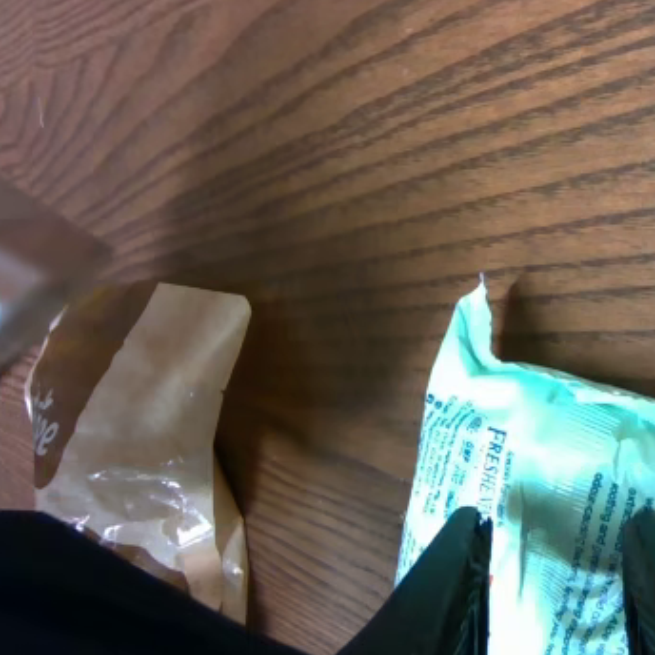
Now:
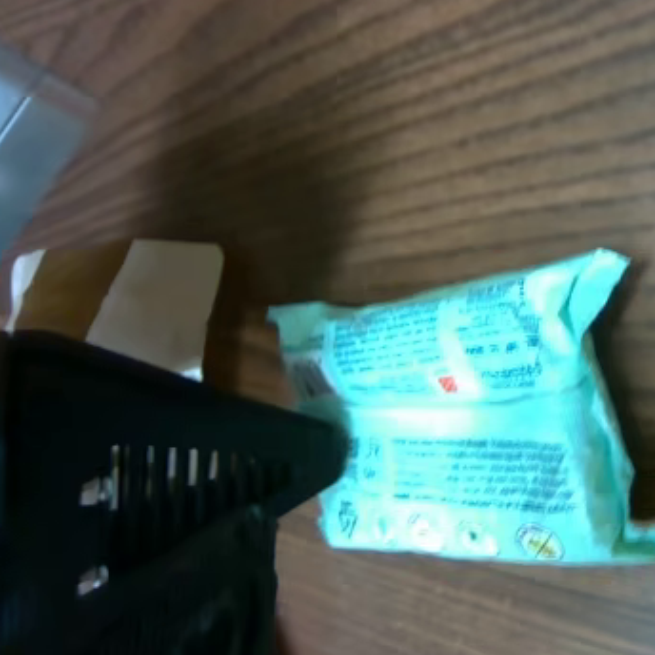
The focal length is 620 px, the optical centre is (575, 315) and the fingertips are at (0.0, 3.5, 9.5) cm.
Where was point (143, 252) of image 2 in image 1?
[166, 299]
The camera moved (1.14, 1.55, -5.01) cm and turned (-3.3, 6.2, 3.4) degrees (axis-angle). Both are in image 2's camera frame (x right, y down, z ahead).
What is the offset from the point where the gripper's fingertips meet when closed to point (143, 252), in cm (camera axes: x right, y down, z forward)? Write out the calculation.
Same point in image 1: (166, 299)
Lens distortion: small
Corrected for the turn = (166, 299) rotated by (3.3, -6.2, -3.4) degrees = (59, 289)
Parallax in x = 59 - 143 = -84 px
Pixels from centre = 59 - 575 = -516 px
Depth = (focal length * move right - pixels from centre * move ahead) / parallax = (620 * 1.14 - (-516) * (-5.01)) / (-84) = (706.8 - 2585.16) / (-84) = -1878.36 / (-84) = 22.4 cm
Right of the camera: about -15.8 cm
Down from the camera: about -2.3 cm
Offset = (right, down, depth) - fingertips = (-15.8, -2.3, 22.4) - (0.0, 3.5, 9.5) = (-15.8, -5.8, 12.9) cm
Would the fingertips close on that exact spot? no
